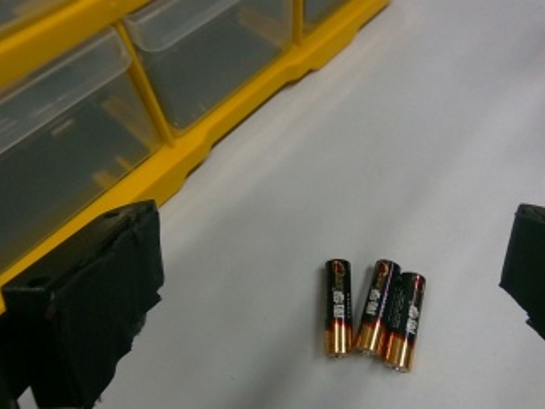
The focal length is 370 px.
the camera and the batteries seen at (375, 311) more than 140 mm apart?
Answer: yes
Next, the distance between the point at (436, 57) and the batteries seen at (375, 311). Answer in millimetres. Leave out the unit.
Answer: 223
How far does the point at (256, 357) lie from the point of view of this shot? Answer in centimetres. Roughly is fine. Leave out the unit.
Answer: 19
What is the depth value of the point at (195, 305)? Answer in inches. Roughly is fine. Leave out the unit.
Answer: 8
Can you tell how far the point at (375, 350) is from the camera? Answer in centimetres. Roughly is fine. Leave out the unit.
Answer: 18
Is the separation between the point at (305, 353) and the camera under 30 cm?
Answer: yes
